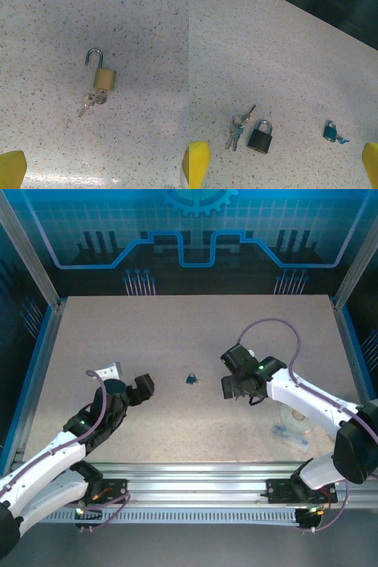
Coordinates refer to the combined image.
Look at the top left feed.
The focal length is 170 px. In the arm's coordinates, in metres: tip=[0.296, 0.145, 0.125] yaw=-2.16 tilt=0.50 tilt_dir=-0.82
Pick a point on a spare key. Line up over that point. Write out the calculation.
Spare key: at (85, 109)
Where the gripper would land: (92, 128)
Error right in the image ≈ -0.009 m
Error up in the image ≈ 0.024 m
Image right, in the arm's axes = (cos(yaw), sin(yaw)) = (cos(-2.16), sin(-2.16)) = (-0.556, -0.831)
Image up, in the arm's axes = (-sin(yaw), cos(yaw)) = (0.831, -0.556)
Move = error right × image right + error up × image up = -0.009 × (-0.556, -0.831) + 0.024 × (0.831, -0.556) = (0.025, -0.006) m
New position = tip + move = (0.296, 0.145) + (0.025, -0.006) = (0.321, 0.139) m
Distance to move = √(0.025² + (-0.006)²) = 0.026 m
Lined up to begin with (within 0.02 m)? 0.026 ≥ 0.02, so no
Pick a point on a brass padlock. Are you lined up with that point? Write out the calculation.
Brass padlock: at (104, 78)
Where the gripper would land: (92, 128)
Error right in the image ≈ 0.014 m
Error up in the image ≈ 0.060 m
Image right, in the arm's axes = (cos(yaw), sin(yaw)) = (cos(-2.16), sin(-2.16)) = (-0.556, -0.831)
Image up, in the arm's axes = (-sin(yaw), cos(yaw)) = (0.831, -0.556)
Move = error right × image right + error up × image up = 0.014 × (-0.556, -0.831) + 0.060 × (0.831, -0.556) = (0.042, -0.045) m
New position = tip + move = (0.296, 0.145) + (0.042, -0.045) = (0.338, 0.100) m
Distance to move = √(0.042² + (-0.045)²) = 0.062 m
Lined up (within 0.02 m)? 0.062 ≥ 0.02, so no
